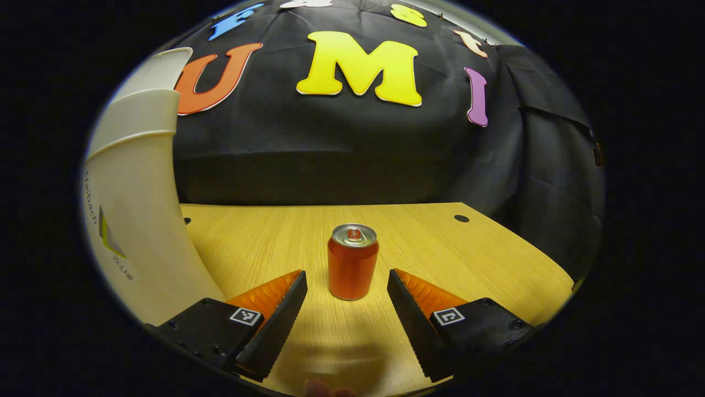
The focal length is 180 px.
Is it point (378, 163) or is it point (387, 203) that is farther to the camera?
point (387, 203)

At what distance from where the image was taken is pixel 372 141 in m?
0.43

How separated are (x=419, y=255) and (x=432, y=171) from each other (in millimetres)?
329

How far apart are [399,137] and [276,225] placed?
0.41m

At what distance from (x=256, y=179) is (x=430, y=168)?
0.51 metres

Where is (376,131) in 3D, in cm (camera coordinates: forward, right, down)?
(41.8, 6.5, -21.1)

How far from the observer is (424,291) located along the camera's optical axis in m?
0.10

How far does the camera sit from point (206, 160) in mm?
345

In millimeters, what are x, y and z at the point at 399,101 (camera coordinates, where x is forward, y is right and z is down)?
(386, 129, -311)

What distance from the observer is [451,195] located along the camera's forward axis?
581 millimetres

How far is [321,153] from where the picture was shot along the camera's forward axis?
1.381 ft

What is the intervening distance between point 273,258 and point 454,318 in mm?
303

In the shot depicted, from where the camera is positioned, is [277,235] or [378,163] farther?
[378,163]

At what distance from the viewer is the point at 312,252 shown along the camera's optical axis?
0.32 m

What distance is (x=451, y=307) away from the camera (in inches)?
2.97

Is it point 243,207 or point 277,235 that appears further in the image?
point 243,207

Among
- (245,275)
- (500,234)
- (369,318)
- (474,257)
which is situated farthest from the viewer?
(500,234)

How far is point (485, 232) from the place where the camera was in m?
0.39

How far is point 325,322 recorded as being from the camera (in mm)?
173

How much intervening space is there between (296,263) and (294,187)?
25.9 centimetres

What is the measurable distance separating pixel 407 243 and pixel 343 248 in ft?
0.73

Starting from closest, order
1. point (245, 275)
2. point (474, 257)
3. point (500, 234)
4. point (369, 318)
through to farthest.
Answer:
point (369, 318) < point (245, 275) < point (474, 257) < point (500, 234)

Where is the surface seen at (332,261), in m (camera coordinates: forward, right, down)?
(0.191, -0.022, 0.075)
